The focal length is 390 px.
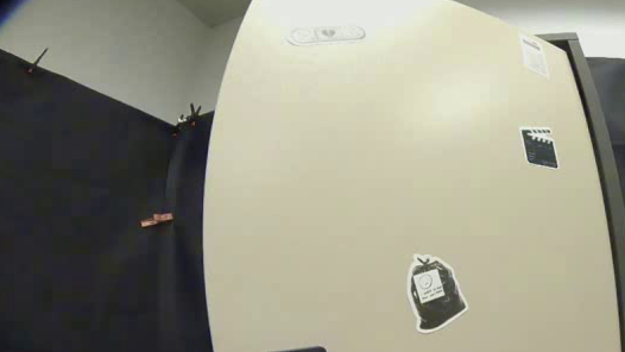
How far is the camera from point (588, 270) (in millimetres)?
261

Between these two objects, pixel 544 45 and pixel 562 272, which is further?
pixel 544 45

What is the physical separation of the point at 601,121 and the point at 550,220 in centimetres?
17.8

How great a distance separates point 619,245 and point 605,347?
0.120 meters

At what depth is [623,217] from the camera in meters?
0.286

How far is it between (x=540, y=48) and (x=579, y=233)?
24.9 cm

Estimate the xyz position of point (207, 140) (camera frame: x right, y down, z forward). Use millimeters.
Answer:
(-321, -130, 1118)

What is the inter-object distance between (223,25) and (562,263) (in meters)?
1.434

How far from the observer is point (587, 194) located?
29.6 cm

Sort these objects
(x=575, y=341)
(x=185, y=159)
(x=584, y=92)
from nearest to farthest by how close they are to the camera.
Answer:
(x=575, y=341) → (x=584, y=92) → (x=185, y=159)

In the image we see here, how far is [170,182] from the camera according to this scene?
1.076 m

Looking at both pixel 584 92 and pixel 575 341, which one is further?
pixel 584 92

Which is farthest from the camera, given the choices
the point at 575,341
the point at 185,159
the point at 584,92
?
the point at 185,159

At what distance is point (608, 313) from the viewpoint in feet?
0.823

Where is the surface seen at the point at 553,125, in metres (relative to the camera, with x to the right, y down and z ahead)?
(0.221, -0.067, 0.315)

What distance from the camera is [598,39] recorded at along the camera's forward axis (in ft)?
3.167

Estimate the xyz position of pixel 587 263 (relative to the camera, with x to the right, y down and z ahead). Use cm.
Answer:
(24.0, 8.0, 26.4)

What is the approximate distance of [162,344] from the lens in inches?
35.03

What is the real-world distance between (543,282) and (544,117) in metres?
0.184

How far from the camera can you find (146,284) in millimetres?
960

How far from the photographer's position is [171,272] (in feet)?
3.157

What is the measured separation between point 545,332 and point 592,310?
7.1 cm
